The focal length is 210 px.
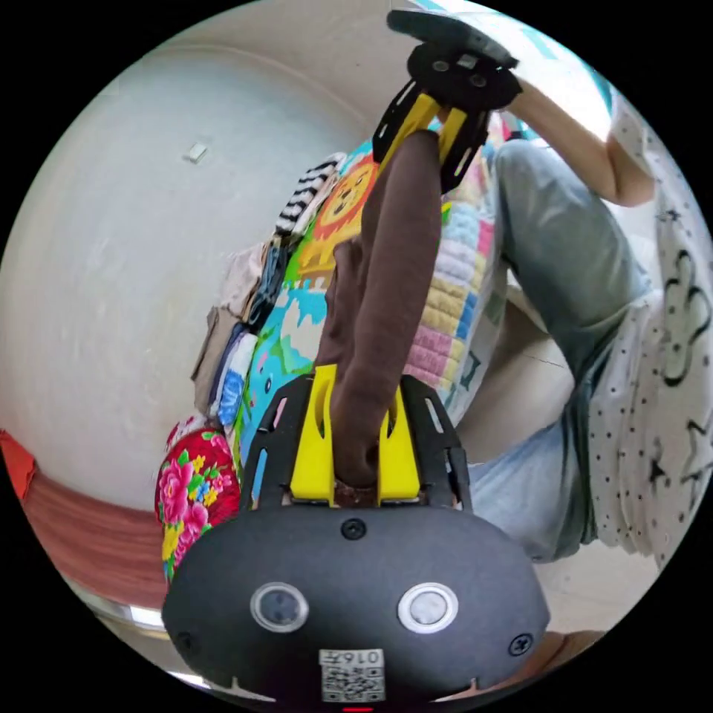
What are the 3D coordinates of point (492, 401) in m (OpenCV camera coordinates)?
(0.611, 0.169, 0.831)

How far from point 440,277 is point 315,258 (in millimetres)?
508

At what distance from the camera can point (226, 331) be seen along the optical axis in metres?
0.907

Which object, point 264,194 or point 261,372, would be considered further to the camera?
point 264,194

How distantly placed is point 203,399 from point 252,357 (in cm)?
34.9

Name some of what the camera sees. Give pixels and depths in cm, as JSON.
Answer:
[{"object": "colourful animal-print foam mat", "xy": [297, 334], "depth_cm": 63.6}]

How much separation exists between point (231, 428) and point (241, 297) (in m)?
0.684

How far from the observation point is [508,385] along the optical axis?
79.8 centimetres

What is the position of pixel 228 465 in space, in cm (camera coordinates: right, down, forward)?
(-62.4, 47.8, 80.4)

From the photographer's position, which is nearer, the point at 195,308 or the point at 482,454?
the point at 482,454

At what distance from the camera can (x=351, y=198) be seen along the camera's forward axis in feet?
2.010

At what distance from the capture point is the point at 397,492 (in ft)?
0.198

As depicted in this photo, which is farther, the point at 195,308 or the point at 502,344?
the point at 195,308

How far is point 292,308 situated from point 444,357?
0.572 metres

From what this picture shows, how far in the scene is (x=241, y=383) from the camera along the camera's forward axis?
0.925m

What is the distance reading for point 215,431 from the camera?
40.47 inches

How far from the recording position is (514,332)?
2.707 ft

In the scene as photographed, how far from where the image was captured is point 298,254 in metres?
0.861
